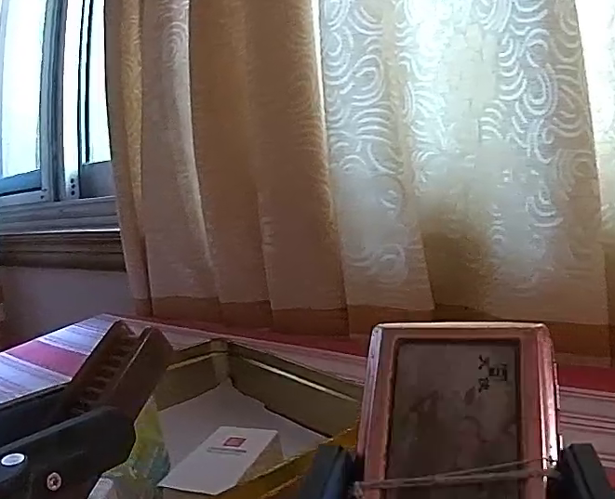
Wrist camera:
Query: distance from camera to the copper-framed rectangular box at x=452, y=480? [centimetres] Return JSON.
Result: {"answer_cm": 10.1}
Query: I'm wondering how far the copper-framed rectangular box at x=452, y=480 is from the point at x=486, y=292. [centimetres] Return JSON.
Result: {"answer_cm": 42.4}
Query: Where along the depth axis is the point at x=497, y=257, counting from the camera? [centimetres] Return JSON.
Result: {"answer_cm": 48.5}
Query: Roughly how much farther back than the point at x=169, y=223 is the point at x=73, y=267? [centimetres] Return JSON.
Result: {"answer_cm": 21.4}
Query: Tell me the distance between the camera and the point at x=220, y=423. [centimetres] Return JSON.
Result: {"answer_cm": 39.6}
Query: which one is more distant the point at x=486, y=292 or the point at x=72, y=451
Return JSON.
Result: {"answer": "point at x=486, y=292"}
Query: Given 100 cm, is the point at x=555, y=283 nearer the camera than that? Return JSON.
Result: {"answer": true}
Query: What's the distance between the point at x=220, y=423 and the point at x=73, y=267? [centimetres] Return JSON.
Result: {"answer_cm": 59.6}
